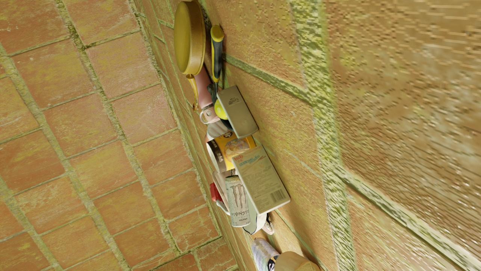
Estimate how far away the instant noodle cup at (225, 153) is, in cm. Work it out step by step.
Edges: (211, 160), (253, 139)
Real size across the view ≈ 13.2 cm
Size in the image = √((253 - 211)² + (160 - 139)²) = 47 px
Focal length ≈ 340 px
Depth = focal length × real size / size in the image = 340 × 13.2 / 47 = 95.5 cm
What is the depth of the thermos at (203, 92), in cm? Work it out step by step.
Edges: (201, 68), (214, 122)
Real size across the view ≈ 18.4 cm
Size in the image = √((214 - 201)² + (122 - 68)²) = 56 px
Depth = focal length × real size / size in the image = 340 × 18.4 / 56 = 111.7 cm
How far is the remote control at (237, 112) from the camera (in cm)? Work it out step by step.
Edges: (225, 88), (249, 135)
Real size across the view ≈ 13.1 cm
Size in the image = √((249 - 225)² + (135 - 88)²) = 53 px
Depth = focal length × real size / size in the image = 340 × 13.1 / 53 = 84.0 cm
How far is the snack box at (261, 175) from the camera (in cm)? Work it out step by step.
Edges: (246, 151), (275, 208)
Real size across the view ≈ 15.8 cm
Size in the image = √((275 - 246)² + (208 - 151)²) = 64 px
Depth = focal length × real size / size in the image = 340 × 15.8 / 64 = 83.9 cm
